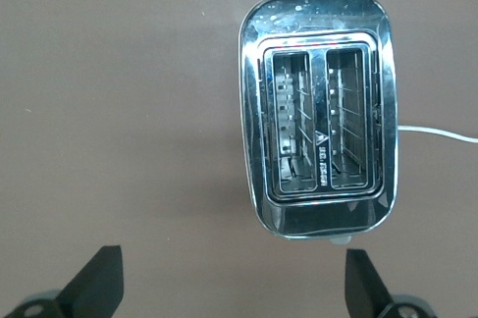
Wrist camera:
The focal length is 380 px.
Operator: Let me know the depth of the chrome-topped toaster. Report lengths in inches. Digits only.
Robot: 14.8
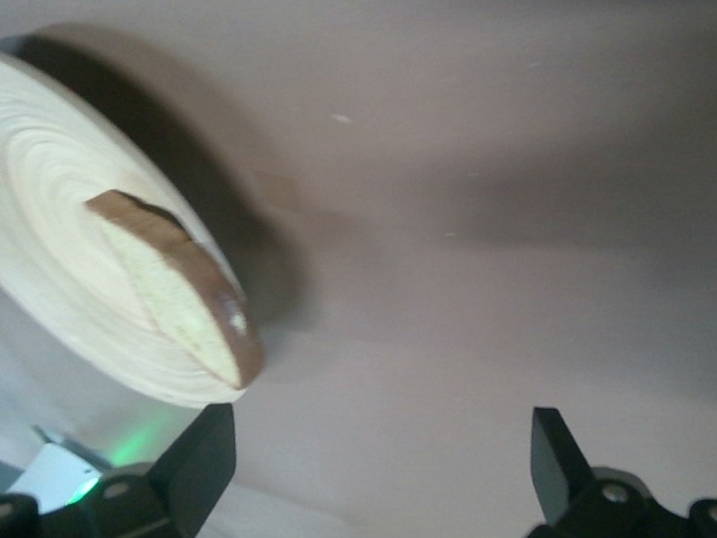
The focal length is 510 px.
Operator: Let me know the depth of the bread at (178, 290). Report lengths in inches. Digits only.
Robot: 11.3
